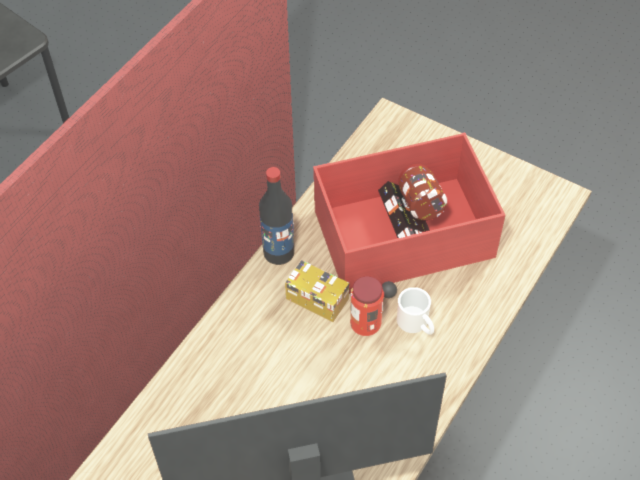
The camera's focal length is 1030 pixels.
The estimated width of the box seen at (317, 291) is ten centimetres.
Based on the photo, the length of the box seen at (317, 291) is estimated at fourteen centimetres.
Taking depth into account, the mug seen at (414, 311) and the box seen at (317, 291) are twenty-three centimetres apart.
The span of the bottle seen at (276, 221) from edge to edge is seven centimetres.
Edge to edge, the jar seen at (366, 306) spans seven centimetres.
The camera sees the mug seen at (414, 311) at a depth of two hundred thirty-eight centimetres.
